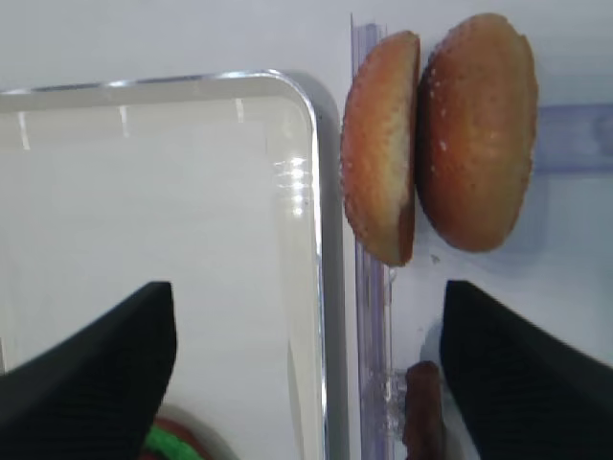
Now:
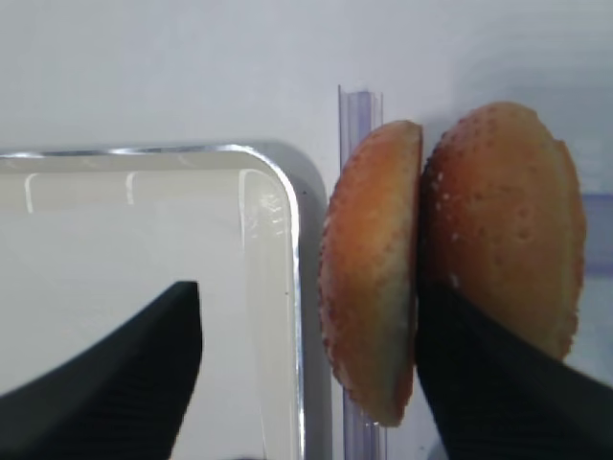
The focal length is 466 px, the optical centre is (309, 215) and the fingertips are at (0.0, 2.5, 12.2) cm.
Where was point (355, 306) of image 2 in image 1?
[369, 155]
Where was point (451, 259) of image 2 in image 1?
[441, 130]
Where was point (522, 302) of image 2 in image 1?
[492, 151]
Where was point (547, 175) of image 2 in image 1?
[511, 57]
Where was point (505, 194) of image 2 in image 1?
[480, 72]
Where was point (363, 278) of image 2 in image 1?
[376, 132]
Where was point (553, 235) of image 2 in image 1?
[514, 98]
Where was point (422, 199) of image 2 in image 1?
[420, 93]
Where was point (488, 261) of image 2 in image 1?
[468, 123]
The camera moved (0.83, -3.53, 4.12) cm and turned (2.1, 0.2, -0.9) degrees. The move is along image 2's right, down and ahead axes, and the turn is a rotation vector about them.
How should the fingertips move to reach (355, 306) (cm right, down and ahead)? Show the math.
Match in image 1: (369, 155)
Lens distortion: small
Without the rotation = (369, 155) rotated by (-2.1, -0.2, 0.9) degrees = (368, 173)
Shift in y = 173 - 306 = -133 px
Pixels from centre = 173 - 215 = -42 px
Depth = (focal length * move down - pixels from centre * move ahead) / shift = (466 * (-3.53) - (-42) * 4.12) / (-133) = (-1644.98 - (-173.04)) / (-133) = -1471.94 / (-133) = 11.1 cm
Right of the camera = (x - centre x) * depth / focal length = (355 - 309) * 11.1 / 466 = 1.1 cm
Down from the camera = (y - centre y) * depth / focal length = (306 - 215) * 11.1 / 466 = 2.2 cm
Offset = (right, down, depth) - fingertips = (1.1, 2.2, 11.1) - (0.0, 2.5, 12.2) = (1.1, -0.3, -1.1) cm
Between the fingers? yes
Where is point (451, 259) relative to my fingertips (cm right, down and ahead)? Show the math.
Match in image 1: (441, 130)
Lens distortion: small
Without the rotation = (441, 130) rotated by (-2.1, -0.2, 0.9) degrees = (440, 150)
Shift in y = 150 - 259 = -109 px
Pixels from centre = 150 - 215 = -65 px
Depth = (focal length * move down - pixels from centre * move ahead) / shift = (466 * (-3.53) - (-65) * 4.12) / (-109) = (-1644.98 - (-267.8)) / (-109) = -1377.18 / (-109) = 12.6 cm
Right of the camera = (x - centre x) * depth / focal length = (451 - 309) * 12.6 / 466 = 3.8 cm
Down from the camera = (y - centre y) * depth / focal length = (259 - 215) * 12.6 / 466 = 1.2 cm
Offset = (right, down, depth) - fingertips = (3.8, 1.2, 12.6) - (0.0, 2.5, 12.2) = (3.8, -1.3, 0.4) cm
Between the fingers? maybe
